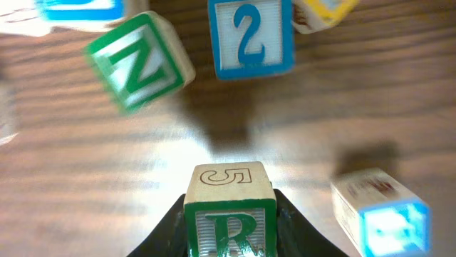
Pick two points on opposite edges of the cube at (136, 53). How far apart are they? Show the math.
Physical span ≈ 2.8 cm
Edges: (121, 25), (159, 96)
Apparent span = sqrt((159 - 121)^2 + (96 - 25)^2) = 81 px
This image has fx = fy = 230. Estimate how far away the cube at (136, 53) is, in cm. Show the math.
Depth = focal length * physical span / apparent span = 230 * 2.8 / 81 = 8.0 cm
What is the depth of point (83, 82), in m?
0.12
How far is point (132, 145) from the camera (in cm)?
12.9
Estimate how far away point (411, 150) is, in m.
0.13
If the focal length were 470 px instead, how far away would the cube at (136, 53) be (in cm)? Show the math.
Depth = focal length * physical span / apparent span = 470 * 2.8 / 81 = 16.2 cm
